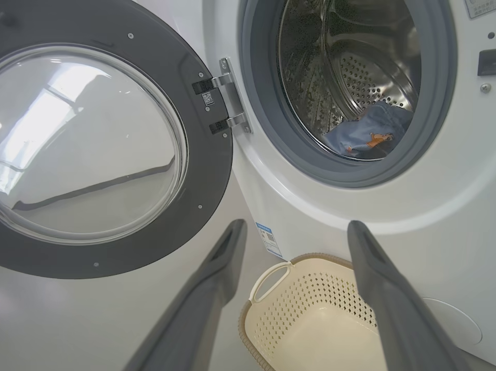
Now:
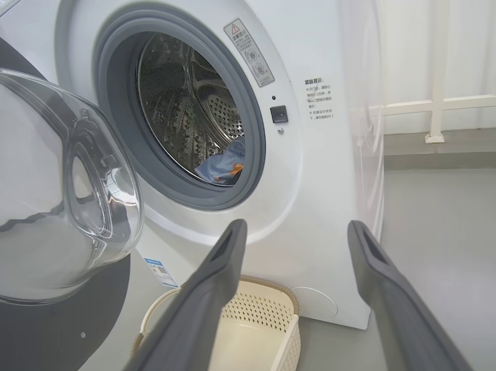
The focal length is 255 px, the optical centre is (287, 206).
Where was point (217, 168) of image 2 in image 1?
[350, 137]
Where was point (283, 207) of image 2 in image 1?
[448, 198]
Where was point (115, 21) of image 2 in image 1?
out of view
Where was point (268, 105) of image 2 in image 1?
[477, 48]
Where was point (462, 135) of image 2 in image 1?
out of view
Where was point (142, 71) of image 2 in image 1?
[285, 17]
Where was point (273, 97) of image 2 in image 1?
[491, 34]
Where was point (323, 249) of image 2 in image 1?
[495, 265]
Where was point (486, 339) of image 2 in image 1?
out of view
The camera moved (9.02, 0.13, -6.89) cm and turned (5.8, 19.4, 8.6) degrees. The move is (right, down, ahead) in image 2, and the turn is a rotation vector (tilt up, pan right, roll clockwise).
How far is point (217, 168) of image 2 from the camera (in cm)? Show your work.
Match in image 1: (350, 137)
Lens distortion: small
With the camera's turn undone = (350, 137) rotated by (-5.8, -19.4, -8.6) degrees = (254, 163)
Parallax in x = 254 − 217 = 37 px
Pixels from centre = 254 − 287 = -33 px
Depth = (focal length × move right − pixels from centre × move ahead) / parallax = (255 × 9.02 − (-33) × (-6.89)) / 37 = (2300.1 − 227.37) / 37 = 2072.73 / 37 = 56.0 cm
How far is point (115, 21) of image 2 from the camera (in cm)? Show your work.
Match in image 1: out of view, so can't triangulate
Estimated depth ≈ 35.0 cm
